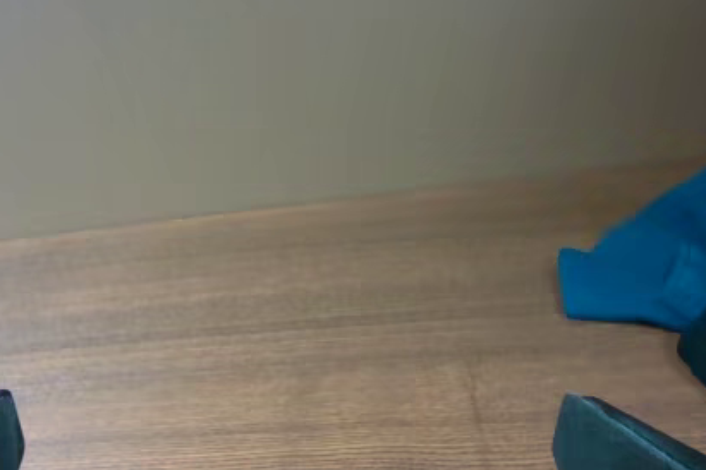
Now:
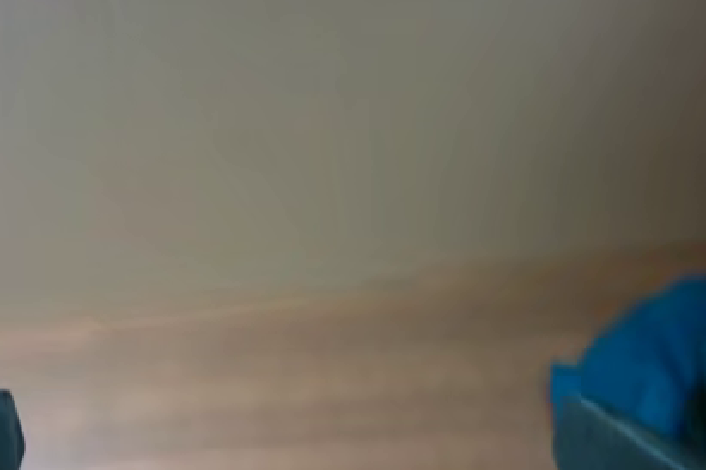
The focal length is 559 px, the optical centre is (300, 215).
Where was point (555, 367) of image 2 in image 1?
[564, 251]
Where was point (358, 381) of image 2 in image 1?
[332, 275]
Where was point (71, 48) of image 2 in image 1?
out of view
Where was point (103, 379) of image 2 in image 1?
[39, 283]
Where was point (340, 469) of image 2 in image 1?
[304, 352]
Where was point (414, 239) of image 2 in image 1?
[403, 138]
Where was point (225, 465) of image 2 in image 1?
[166, 353]
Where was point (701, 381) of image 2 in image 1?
out of view
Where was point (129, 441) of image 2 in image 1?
[56, 335]
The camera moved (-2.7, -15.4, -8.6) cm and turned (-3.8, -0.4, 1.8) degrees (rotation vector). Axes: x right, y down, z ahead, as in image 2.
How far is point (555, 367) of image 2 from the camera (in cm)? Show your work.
In image 1: (564, 251)
Lens distortion: small
With the camera's turn undone = (564, 251) rotated by (3.8, 0.4, -1.8) degrees = (569, 206)
Parallax in y = 206 - 367 = -161 px
Pixels from centre = 206 - 215 = -9 px
Depth = (focal length · move down - pixels from centre · move ahead) / parallax = (559 · (-15.4) - (-9) · (-8.6)) / (-161) = (-8608.6 - 77.4) / (-161) = -8686 / (-161) = 54.0 cm
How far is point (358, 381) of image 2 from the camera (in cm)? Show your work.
In image 1: (332, 275)
Lens distortion: small
With the camera's turn undone = (332, 275) rotated by (3.8, 0.4, -1.8) degrees = (337, 237)
Parallax in y = 237 - 381 = -144 px
Pixels from centre = 237 - 215 = 22 px
Depth = (focal length · move down - pixels from centre · move ahead) / parallax = (559 · (-15.4) - 22 · (-8.6)) / (-144) = (-8608.6 - (-189.2)) / (-144) = -8419.4 / (-144) = 58.5 cm
